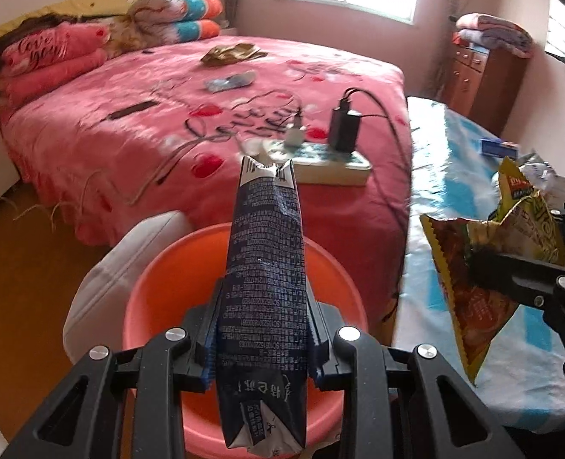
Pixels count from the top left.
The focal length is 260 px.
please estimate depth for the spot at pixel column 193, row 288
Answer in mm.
265mm
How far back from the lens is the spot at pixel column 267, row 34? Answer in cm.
229.0cm
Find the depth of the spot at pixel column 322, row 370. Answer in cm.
6.9cm
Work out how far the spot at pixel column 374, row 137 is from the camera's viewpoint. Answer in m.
0.497m
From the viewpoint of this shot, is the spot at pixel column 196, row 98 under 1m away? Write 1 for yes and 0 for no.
1
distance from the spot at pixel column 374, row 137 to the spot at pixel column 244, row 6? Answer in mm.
2858mm
